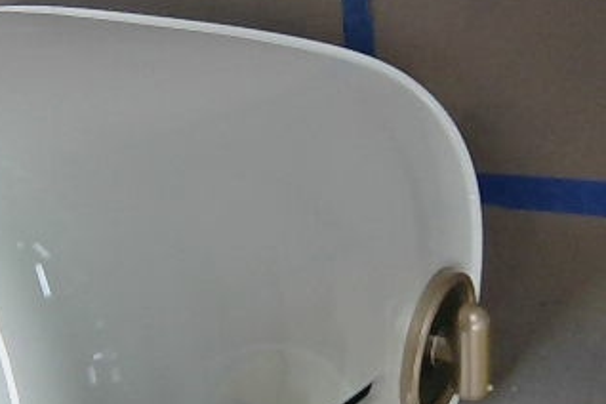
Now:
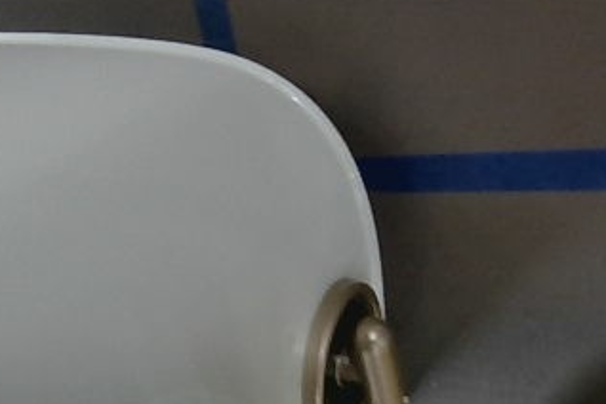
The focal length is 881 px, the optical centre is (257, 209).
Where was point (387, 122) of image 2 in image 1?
[508, 144]
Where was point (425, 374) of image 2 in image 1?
[507, 378]
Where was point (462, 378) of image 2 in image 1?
[542, 384]
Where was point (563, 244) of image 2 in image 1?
out of view
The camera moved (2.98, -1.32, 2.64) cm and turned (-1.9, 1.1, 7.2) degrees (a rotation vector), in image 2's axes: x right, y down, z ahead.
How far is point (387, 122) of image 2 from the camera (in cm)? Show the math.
In image 1: (508, 144)
Lens distortion: small
Corrected for the turn = (508, 144) rotated by (1.9, -1.1, -7.2) degrees = (479, 85)
Disparity in x = 479 - 387 = 92 px
Pixels from centre = 479 - 257 = 222 px
Depth = (focal length * move right - pixels from centre * move ahead) / disparity = (881 * 2.98 - 222 * 2.64) / 92 = (2625.38 - 586.08) / 92 = 2039.3 / 92 = 22.2 cm
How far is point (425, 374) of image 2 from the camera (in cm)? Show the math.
In image 1: (507, 378)
Lens distortion: small
Corrected for the turn = (507, 378) rotated by (1.9, -1.1, -7.2) degrees = (505, 316)
Disparity in x = 505 - 425 = 80 px
Pixels from centre = 505 - 257 = 248 px
Depth = (focal length * move right - pixels from centre * move ahead) / disparity = (881 * 2.98 - 248 * 2.64) / 80 = (2625.38 - 654.72) / 80 = 1970.66 / 80 = 24.6 cm
